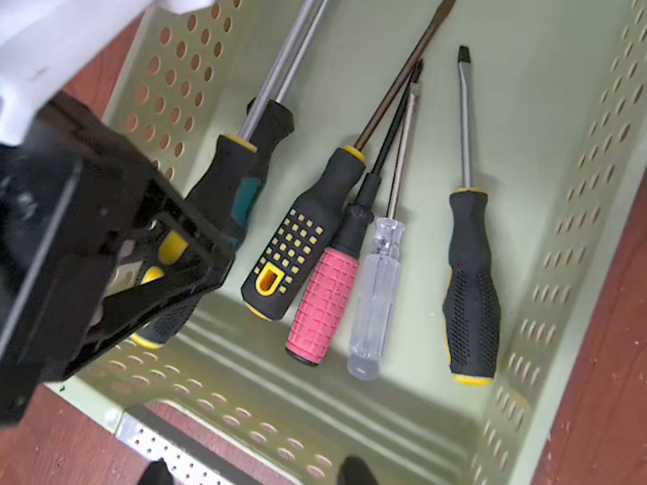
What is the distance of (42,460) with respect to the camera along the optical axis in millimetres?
321

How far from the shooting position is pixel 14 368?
0.363ft

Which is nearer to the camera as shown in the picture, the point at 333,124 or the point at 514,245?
the point at 514,245

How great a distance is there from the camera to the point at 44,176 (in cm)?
10.6

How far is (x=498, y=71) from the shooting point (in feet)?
0.93

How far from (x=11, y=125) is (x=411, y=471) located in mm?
233

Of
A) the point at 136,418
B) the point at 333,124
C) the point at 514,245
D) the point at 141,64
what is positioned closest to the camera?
the point at 136,418

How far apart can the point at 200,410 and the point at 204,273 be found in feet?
0.38

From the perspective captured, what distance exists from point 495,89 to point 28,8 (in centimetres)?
23.2

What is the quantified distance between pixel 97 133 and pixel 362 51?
0.21 m

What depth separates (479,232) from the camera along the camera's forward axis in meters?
0.26

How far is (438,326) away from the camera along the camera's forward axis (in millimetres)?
277

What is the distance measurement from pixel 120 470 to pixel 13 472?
77 mm

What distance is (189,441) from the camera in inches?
8.84

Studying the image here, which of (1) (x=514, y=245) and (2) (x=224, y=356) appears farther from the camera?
(2) (x=224, y=356)

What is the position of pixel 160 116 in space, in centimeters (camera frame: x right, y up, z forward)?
(-8.7, 6.3, 27.0)

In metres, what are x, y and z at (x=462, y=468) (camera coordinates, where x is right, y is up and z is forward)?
(0.062, -0.097, 0.268)

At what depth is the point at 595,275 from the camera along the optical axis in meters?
0.19

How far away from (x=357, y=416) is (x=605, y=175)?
0.508 ft

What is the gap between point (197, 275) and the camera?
0.16 m

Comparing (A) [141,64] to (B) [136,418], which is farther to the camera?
(A) [141,64]

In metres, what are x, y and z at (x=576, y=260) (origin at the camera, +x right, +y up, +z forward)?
(0.092, -0.005, 0.212)

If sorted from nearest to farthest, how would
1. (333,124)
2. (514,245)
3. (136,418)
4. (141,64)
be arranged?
1. (136,418)
2. (141,64)
3. (514,245)
4. (333,124)
